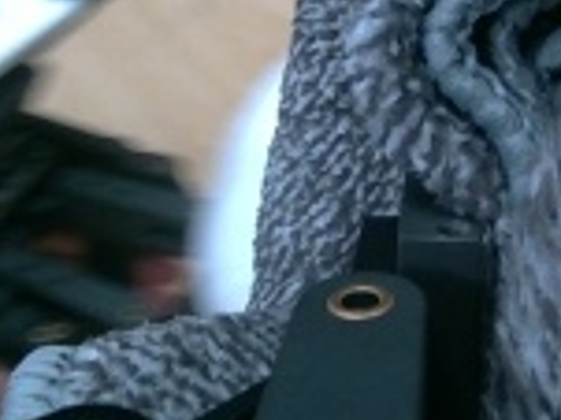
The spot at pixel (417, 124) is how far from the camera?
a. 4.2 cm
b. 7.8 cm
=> b. 7.8 cm
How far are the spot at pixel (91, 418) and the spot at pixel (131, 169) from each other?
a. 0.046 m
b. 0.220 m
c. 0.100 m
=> b. 0.220 m
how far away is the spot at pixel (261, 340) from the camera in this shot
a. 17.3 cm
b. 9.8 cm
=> b. 9.8 cm
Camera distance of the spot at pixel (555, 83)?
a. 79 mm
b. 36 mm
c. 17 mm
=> a. 79 mm
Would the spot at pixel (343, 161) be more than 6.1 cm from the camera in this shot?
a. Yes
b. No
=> a. Yes
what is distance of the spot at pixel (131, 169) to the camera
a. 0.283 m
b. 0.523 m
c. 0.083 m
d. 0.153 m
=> a. 0.283 m
